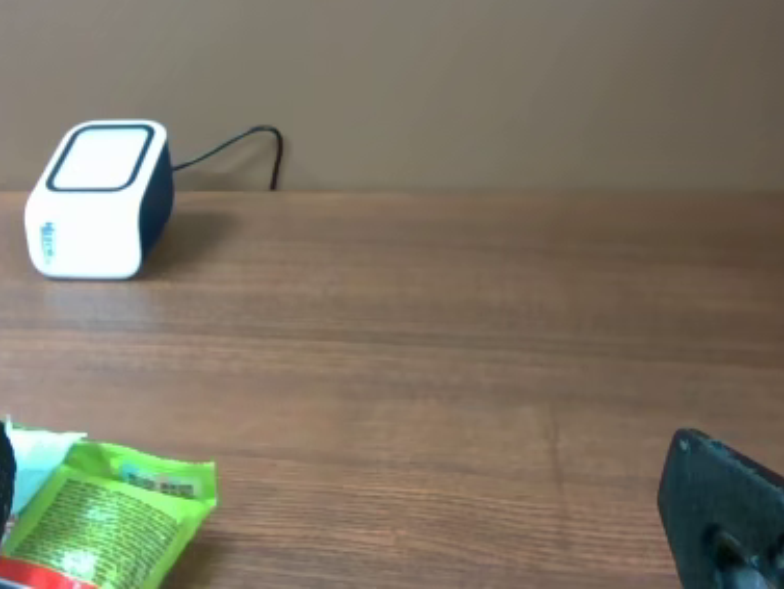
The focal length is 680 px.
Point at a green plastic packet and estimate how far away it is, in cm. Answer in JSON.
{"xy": [105, 527], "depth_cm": 26.0}
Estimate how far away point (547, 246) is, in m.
0.519
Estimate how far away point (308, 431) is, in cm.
35.5
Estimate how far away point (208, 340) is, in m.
0.431
